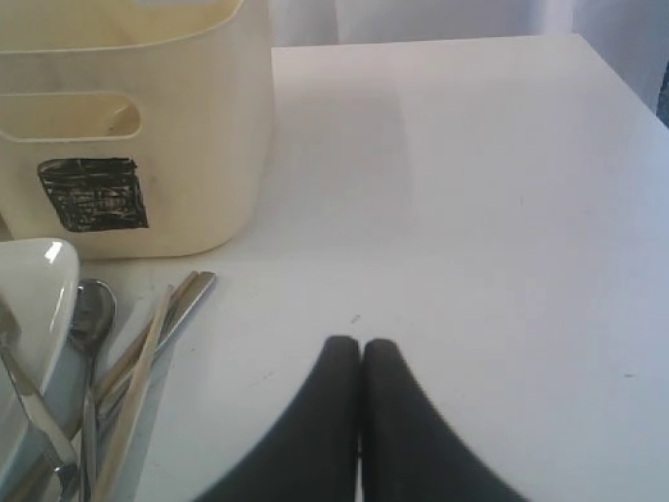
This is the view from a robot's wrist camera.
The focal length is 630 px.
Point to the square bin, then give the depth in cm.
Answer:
(119,121), 55 cm
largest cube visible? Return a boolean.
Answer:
false
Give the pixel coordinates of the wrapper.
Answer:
not in view
